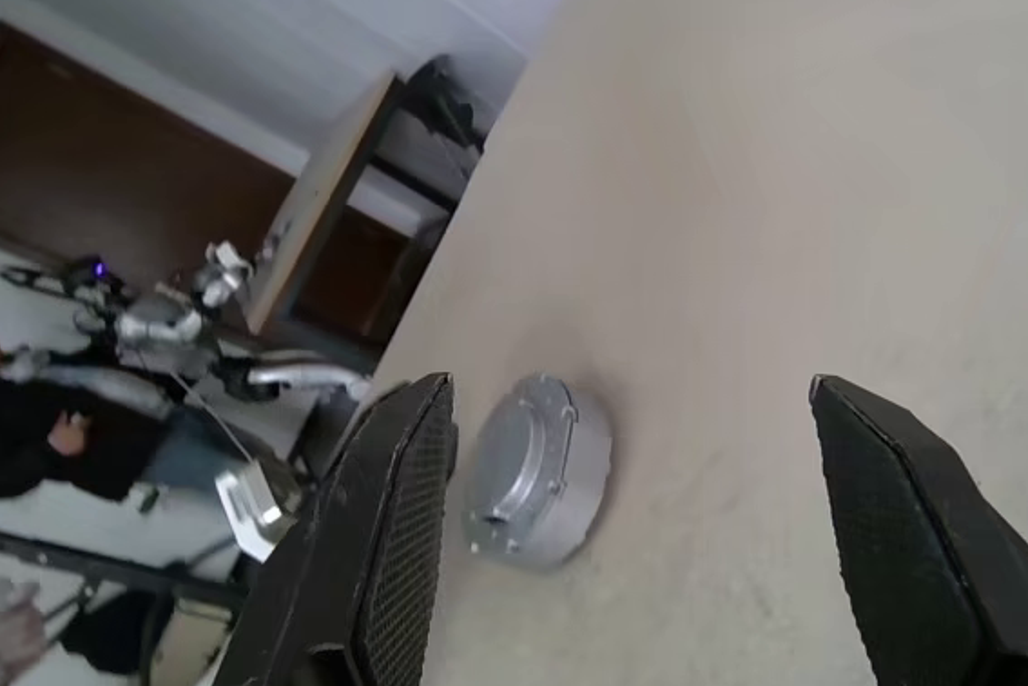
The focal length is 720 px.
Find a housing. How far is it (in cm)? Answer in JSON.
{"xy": [535, 472], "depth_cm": 31.1}
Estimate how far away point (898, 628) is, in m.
0.079
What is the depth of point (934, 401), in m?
0.207
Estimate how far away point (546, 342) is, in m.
0.411
